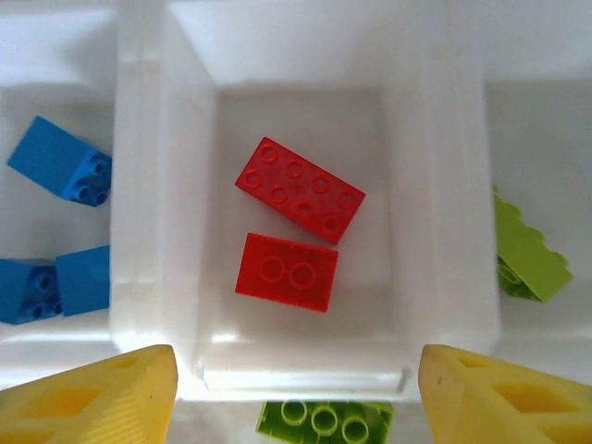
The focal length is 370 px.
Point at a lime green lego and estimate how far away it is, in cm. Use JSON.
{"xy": [290, 421], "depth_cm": 18.2}
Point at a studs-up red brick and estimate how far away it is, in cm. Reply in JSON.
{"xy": [305, 193], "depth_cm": 19.2}
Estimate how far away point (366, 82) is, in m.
0.211
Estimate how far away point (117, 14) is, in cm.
15.2
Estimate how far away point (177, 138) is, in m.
0.153
